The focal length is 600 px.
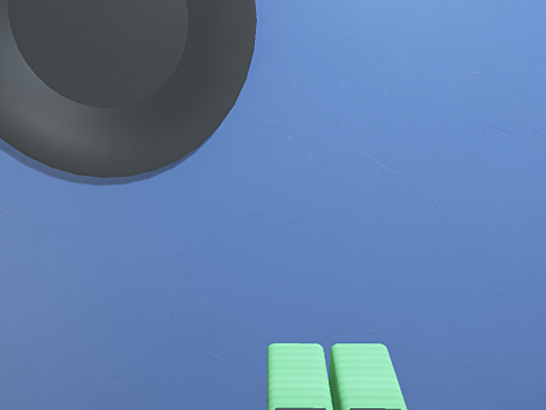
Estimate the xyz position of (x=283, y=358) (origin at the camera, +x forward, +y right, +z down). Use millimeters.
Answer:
(97, 2, 25)

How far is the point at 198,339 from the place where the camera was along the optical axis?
464 millimetres

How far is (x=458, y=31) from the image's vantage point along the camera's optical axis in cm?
37.1

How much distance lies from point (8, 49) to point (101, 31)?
0.063 meters

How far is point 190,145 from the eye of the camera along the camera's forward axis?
0.385 meters

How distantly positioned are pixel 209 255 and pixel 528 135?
0.231 metres

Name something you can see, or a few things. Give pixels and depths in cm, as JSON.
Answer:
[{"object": "plate", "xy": [96, 48], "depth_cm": 37.9}]

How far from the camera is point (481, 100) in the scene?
15.19 inches

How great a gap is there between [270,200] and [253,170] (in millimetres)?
25

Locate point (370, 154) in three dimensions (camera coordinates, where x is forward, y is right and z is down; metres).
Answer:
(0.402, 0.065, -0.034)

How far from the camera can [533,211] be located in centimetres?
41.3

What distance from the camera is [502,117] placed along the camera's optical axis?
0.389m

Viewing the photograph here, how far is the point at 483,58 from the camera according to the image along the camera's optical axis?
1.235 feet

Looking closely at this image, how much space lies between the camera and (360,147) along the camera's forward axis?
401 millimetres

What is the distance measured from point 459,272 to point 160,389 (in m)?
0.251
